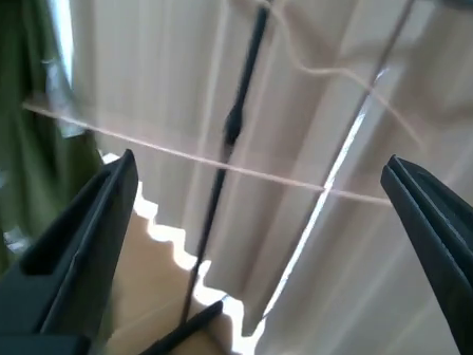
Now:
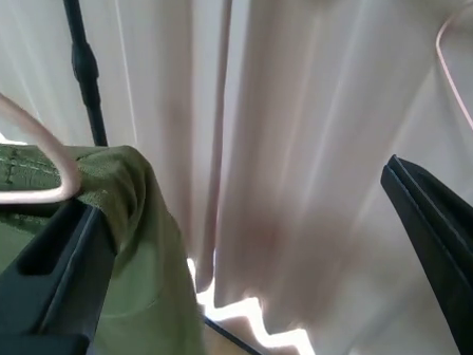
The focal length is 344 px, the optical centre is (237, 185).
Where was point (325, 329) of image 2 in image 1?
out of view
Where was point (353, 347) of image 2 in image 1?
out of view
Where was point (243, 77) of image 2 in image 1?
[356, 167]
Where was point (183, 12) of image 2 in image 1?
[316, 102]
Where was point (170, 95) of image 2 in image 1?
[278, 160]
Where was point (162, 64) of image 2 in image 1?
[281, 135]
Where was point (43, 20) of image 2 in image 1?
[192, 75]
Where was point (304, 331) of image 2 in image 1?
out of view
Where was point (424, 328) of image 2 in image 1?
out of view
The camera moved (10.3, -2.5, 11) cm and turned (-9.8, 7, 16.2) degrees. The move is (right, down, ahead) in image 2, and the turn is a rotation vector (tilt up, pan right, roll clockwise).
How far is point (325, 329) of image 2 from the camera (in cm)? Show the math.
Same point in image 1: out of view, so can't triangulate
Estimated depth ≈ 91.7 cm
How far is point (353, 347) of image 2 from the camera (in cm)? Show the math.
Same point in image 1: out of view, so can't triangulate
Estimated depth ≈ 94.8 cm
